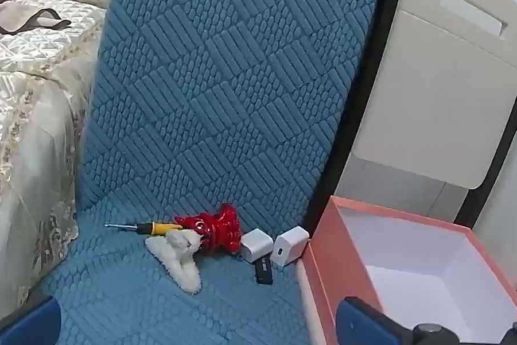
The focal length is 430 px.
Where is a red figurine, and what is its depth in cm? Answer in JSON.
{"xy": [214, 227], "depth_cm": 65.0}
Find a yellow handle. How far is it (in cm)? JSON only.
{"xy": [142, 227], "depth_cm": 67.5}
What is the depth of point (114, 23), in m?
0.580
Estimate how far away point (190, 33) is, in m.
0.583
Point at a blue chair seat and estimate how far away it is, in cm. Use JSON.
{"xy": [177, 328], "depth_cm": 53.3}
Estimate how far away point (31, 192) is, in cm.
50.3
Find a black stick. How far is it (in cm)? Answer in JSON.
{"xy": [262, 269], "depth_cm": 65.6}
